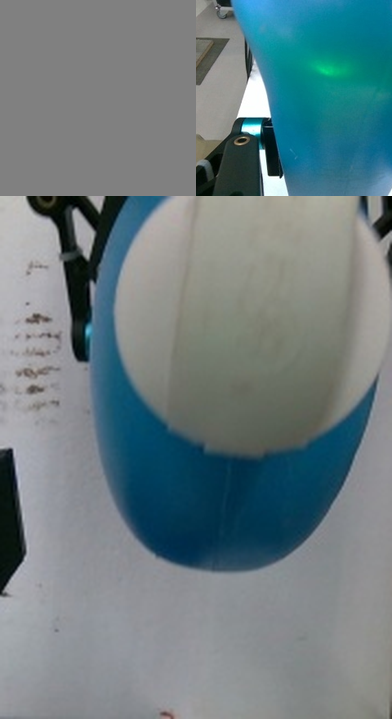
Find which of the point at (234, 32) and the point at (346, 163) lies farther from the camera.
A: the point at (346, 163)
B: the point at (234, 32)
B
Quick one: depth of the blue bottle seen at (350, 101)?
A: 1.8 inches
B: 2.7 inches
A
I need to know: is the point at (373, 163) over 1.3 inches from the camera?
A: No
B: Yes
B
